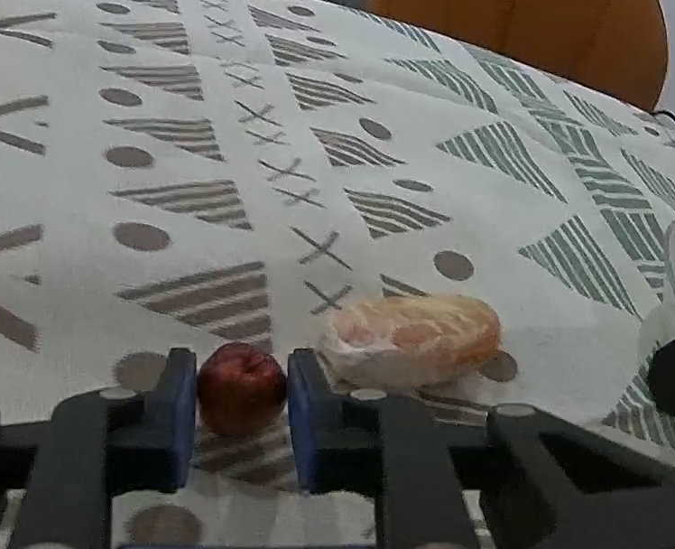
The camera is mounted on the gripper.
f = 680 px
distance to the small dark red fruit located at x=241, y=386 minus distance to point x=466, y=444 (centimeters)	4
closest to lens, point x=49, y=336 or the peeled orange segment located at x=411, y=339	point x=49, y=336
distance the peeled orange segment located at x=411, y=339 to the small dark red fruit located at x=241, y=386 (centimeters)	7
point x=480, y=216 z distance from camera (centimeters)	30
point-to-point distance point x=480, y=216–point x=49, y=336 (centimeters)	20
